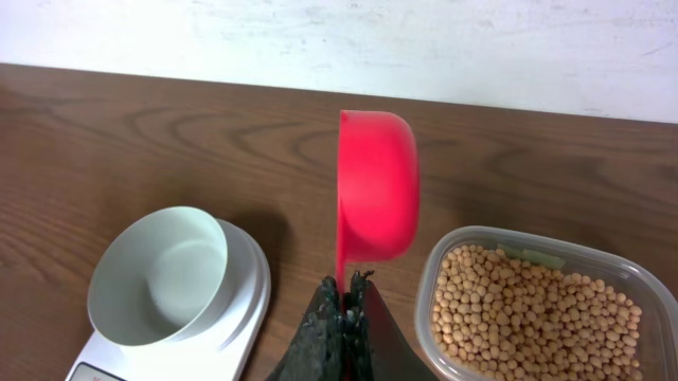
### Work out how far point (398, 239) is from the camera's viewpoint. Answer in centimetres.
9.9 cm

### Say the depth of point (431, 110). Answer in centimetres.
45.1 cm

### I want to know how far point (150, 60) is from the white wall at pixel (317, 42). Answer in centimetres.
31.1 cm

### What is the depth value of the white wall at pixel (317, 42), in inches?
17.3 in

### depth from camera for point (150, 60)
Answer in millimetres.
566 mm

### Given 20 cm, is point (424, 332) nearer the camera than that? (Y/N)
N

